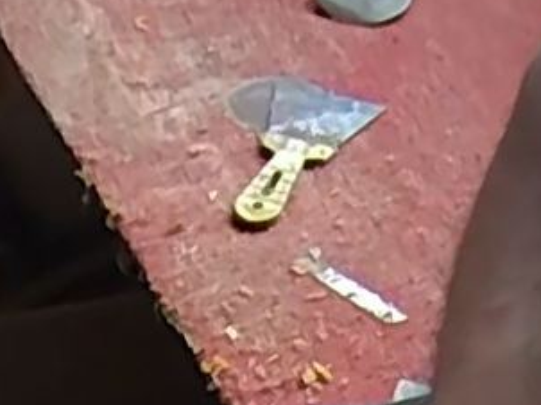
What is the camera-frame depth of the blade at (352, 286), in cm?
78.7
